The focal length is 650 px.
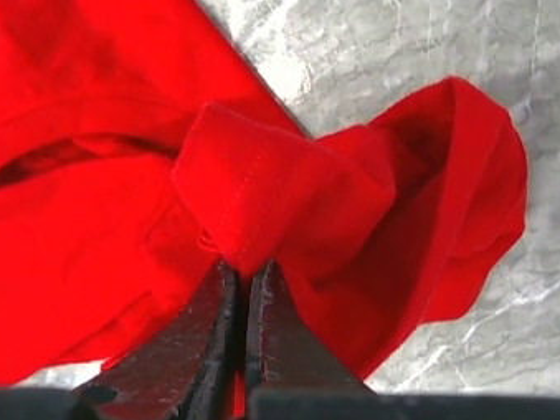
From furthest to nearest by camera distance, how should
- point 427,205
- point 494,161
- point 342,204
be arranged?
point 494,161
point 427,205
point 342,204

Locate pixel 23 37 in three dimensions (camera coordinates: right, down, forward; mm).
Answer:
(-109, -74, 273)

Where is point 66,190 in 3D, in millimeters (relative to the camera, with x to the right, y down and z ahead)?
(-95, -8, 287)

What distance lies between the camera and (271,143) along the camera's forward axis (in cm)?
13.8

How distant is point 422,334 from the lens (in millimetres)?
274

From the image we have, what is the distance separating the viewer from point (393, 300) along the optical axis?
0.185 meters

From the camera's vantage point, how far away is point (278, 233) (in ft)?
0.458

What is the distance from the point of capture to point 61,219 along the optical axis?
0.292m

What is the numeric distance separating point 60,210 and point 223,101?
0.298 feet

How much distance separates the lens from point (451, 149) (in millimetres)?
203

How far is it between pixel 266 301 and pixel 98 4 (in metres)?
0.205

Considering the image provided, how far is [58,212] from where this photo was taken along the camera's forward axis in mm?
291

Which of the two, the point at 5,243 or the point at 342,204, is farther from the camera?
the point at 5,243

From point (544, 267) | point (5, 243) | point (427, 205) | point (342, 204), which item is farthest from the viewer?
point (5, 243)

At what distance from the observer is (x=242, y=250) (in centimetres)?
13.5

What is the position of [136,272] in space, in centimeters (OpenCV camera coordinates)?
(-6.4, 2.7, 28.8)

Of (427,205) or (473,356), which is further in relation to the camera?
(473,356)

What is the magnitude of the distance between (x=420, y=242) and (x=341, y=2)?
0.113m

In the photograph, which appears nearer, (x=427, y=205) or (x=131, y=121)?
(x=427, y=205)

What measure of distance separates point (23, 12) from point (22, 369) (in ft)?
0.546

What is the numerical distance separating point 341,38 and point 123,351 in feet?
0.567

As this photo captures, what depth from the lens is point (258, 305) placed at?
11.2 cm

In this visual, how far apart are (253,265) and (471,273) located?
0.138m
